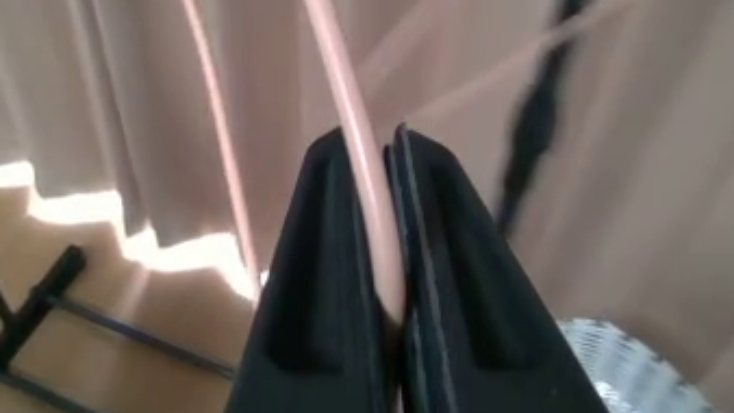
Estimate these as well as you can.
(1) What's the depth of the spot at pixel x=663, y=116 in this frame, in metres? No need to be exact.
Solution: Approximately 0.82m
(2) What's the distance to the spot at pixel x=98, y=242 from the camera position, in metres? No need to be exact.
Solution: Approximately 1.25m
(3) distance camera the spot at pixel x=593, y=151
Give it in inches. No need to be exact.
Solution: Approximately 35in
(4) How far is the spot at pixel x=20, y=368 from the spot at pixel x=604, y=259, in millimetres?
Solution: Approximately 915mm
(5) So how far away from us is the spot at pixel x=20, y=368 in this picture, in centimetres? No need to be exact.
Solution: Approximately 111cm
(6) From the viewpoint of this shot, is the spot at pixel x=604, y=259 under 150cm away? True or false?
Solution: True
